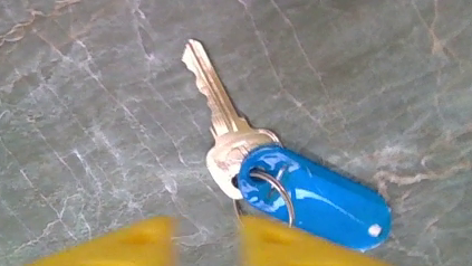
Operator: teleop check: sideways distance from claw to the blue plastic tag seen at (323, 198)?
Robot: Right by 3.5 centimetres.
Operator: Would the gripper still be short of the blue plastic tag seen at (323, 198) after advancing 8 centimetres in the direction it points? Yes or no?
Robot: No.
